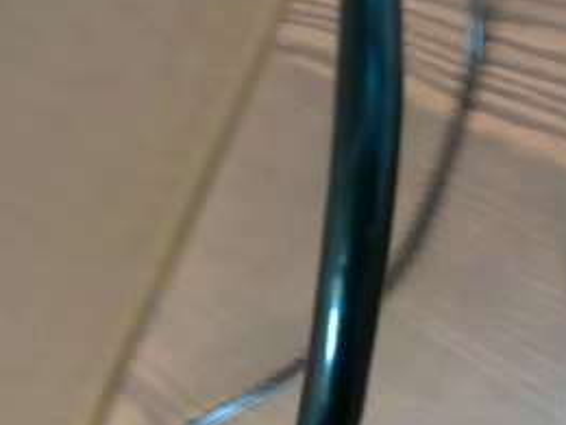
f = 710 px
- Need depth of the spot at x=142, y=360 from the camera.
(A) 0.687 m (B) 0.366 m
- B
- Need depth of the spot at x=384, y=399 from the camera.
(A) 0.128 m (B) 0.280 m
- B
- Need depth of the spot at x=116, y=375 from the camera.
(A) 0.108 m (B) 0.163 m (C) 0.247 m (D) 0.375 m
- D
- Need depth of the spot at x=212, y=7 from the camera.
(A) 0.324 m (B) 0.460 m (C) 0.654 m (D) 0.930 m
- A
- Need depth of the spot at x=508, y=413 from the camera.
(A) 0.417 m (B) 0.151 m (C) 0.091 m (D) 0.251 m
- D
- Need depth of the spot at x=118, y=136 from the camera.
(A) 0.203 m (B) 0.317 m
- B
